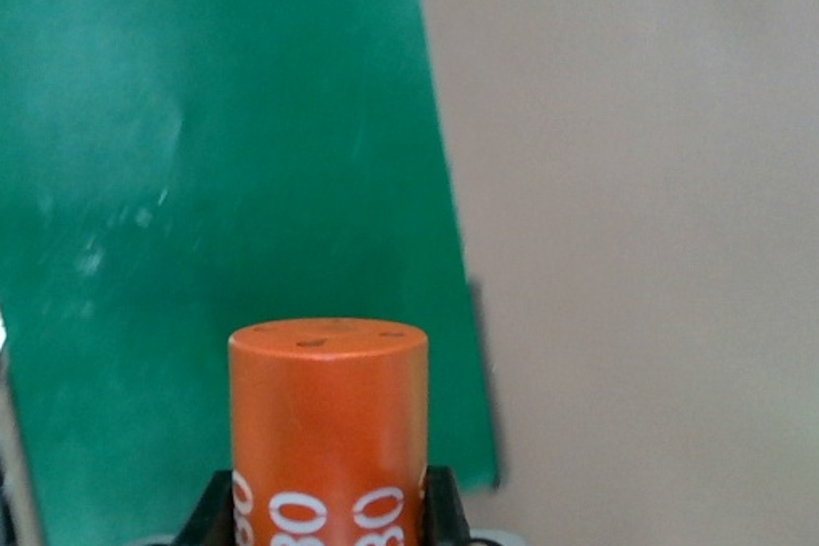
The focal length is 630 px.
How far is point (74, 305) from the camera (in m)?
0.191
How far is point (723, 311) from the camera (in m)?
0.335
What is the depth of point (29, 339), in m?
0.188
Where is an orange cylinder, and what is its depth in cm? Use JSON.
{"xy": [329, 392], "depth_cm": 12.4}
